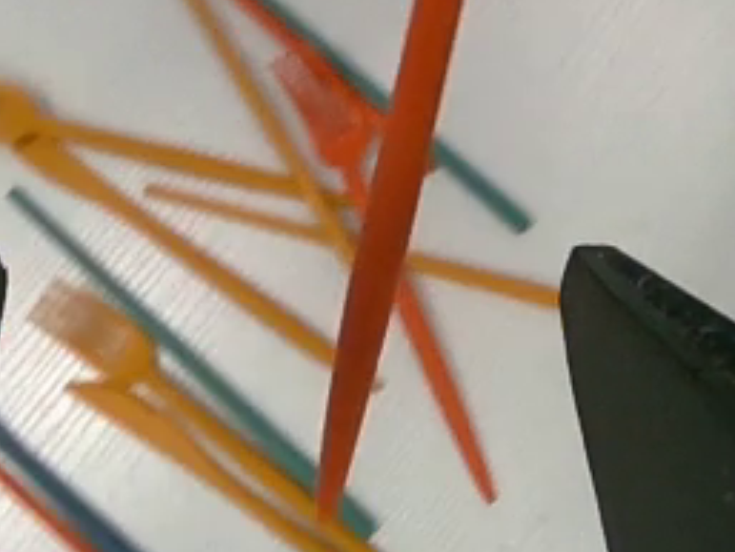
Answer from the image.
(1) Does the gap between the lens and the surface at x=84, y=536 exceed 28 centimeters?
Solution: Yes.
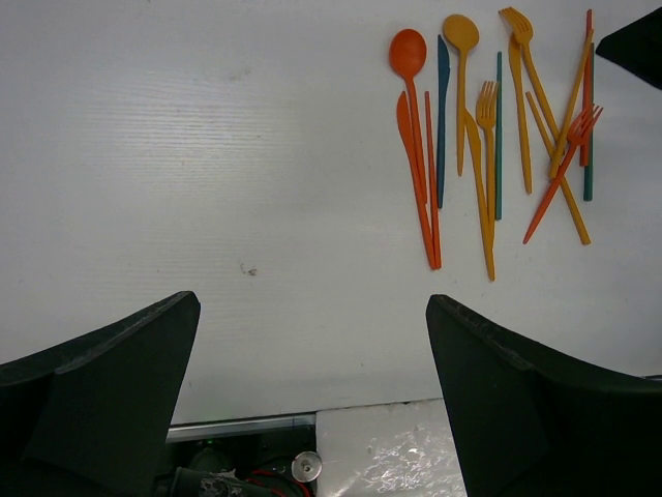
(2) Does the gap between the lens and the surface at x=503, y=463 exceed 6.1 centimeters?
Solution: Yes.
